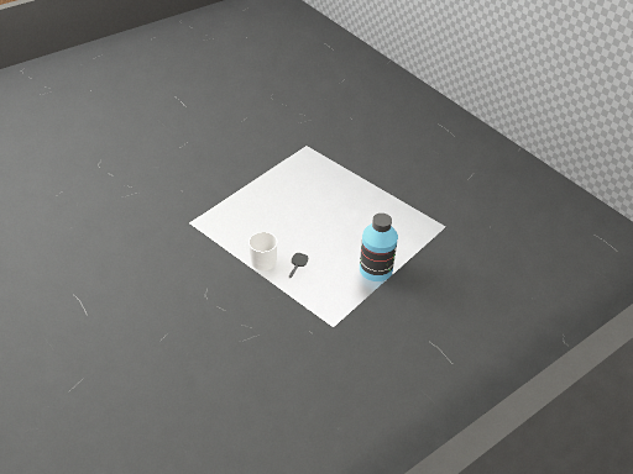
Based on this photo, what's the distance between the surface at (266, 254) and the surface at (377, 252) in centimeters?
17.8 cm
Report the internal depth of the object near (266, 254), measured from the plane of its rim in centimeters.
4.4 cm
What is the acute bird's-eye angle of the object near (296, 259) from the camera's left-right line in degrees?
68°
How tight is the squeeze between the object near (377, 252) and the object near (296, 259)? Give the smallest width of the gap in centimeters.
8.5 cm
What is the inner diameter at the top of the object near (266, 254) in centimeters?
4.4 cm
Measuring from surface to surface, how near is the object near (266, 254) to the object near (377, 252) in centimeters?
13.5 cm
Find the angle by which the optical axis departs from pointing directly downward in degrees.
45°
